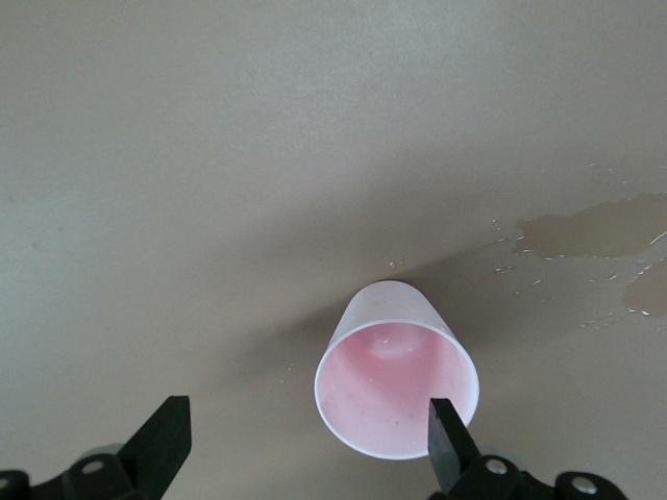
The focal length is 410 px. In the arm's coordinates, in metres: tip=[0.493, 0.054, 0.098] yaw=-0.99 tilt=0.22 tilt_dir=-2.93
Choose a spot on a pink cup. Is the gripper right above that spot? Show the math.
Pink cup: pixel (392, 358)
Where the gripper would land: (321, 359)
Error right in the image: about 0.038 m
Error up in the image: about -0.037 m
Image right, in the arm's axes = (cos(yaw), sin(yaw)) = (cos(-0.99), sin(-0.99)) = (0.549, -0.836)
Image up, in the arm's axes = (-sin(yaw), cos(yaw)) = (0.836, 0.549)
Move = error right * image right + error up * image up = 0.038 * (0.549, -0.836) + (-0.037) * (0.836, 0.549) = (-0.010, -0.052) m
New position = tip + move = (0.493, 0.054) + (-0.010, -0.052) = (0.483, 0.002) m
Distance to move = sqrt((-0.010)^2 + (-0.052)^2) = 0.053 m
Lined up (within 0.02 m)? 0.053 >= 0.02, so no
